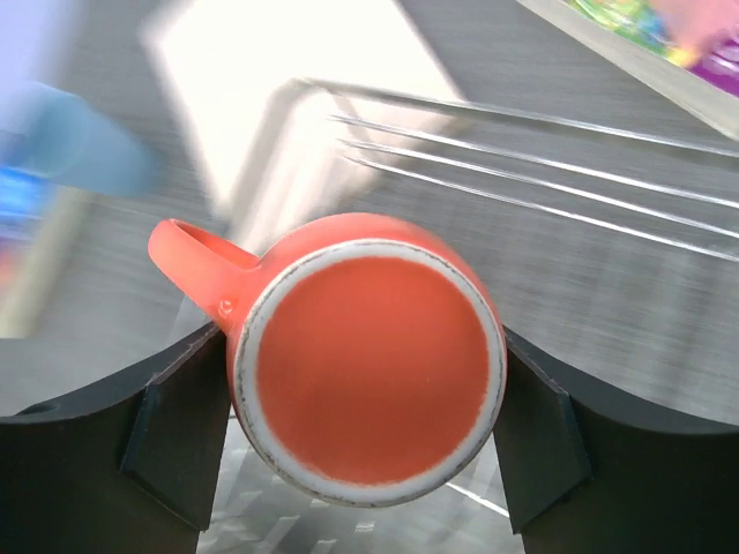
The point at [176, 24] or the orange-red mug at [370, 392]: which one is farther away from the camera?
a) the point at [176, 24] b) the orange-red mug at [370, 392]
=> a)
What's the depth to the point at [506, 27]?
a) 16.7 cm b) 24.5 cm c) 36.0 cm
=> c)
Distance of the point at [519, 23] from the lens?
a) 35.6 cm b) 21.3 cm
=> a)
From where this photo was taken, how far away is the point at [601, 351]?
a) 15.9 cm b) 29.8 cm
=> b)
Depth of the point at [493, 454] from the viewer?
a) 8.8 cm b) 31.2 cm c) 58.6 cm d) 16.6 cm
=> b)
